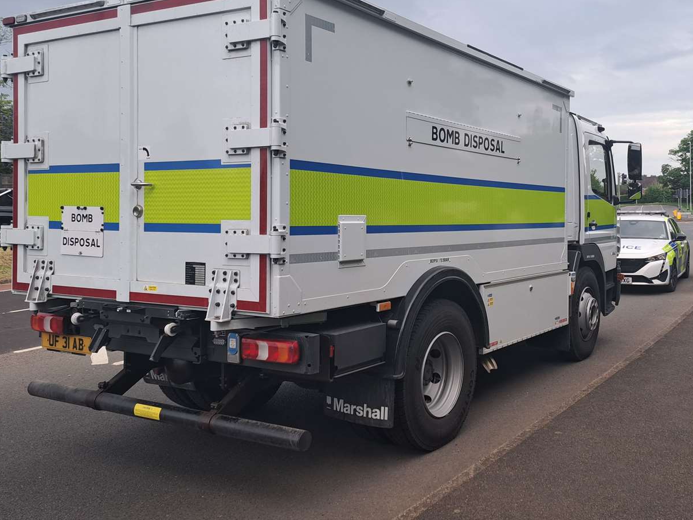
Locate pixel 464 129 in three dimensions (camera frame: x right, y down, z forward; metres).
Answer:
(0.91, -1.01, 5.55)

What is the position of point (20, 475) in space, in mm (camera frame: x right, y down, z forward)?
(-2049, 1357, 4694)

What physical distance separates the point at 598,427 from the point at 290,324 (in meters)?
2.66

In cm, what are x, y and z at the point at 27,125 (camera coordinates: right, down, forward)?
(-215, -91, 497)

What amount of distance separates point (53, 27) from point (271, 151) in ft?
6.69

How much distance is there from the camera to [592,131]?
27.4 ft

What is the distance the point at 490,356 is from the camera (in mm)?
6586

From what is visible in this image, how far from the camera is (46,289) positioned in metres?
4.89

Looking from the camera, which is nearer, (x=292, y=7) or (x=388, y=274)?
(x=292, y=7)

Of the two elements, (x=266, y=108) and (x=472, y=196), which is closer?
(x=266, y=108)

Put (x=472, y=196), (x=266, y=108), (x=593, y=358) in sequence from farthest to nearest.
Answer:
(x=593, y=358) → (x=472, y=196) → (x=266, y=108)

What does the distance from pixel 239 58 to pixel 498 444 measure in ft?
10.4

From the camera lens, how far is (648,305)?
12344mm

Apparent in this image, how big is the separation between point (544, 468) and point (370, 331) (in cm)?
140

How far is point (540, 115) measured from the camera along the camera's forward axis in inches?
271

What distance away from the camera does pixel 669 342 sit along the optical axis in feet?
28.5

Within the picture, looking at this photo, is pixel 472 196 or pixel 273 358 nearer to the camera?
pixel 273 358

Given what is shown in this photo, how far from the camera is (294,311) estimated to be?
3.98m

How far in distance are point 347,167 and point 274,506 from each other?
2010mm

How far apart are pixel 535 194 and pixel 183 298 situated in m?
3.77

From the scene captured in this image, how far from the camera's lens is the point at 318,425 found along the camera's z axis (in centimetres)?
567

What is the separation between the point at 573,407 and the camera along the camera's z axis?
586 cm

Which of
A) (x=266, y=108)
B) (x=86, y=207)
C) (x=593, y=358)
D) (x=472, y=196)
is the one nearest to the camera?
(x=266, y=108)
